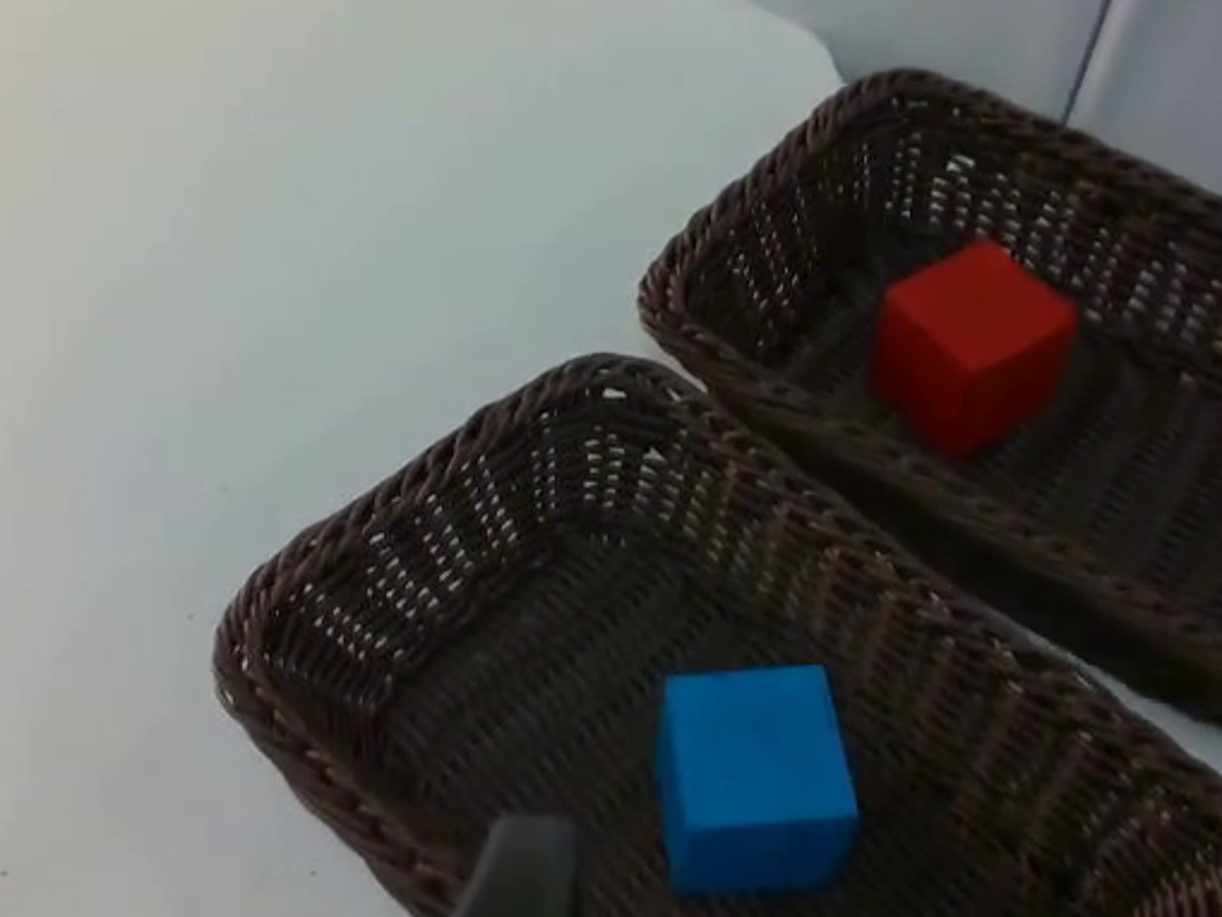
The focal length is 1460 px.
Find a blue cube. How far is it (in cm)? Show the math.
Position in the image: (752, 776)
Edge pixels: (744, 670), (768, 894)
Size in pixels = sqrt((768 - 744)**2 + (894 - 670)**2) = 225 px
Real size ~ 7.0 cm
Distance = focal length * real size / size in pixels = 1460 * 7.0 / 225 = 45.4 cm
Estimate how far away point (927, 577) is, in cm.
46.1
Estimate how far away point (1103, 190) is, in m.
0.569
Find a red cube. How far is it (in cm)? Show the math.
Position in the image: (971, 346)
Edge pixels: (903, 416), (1033, 278)
Size in pixels = sqrt((1033 - 903)**2 + (416 - 278)**2) = 190 px
Real size ~ 6.6 cm
Distance = focal length * real size / size in pixels = 1460 * 6.6 / 190 = 50.7 cm
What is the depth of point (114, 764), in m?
0.493
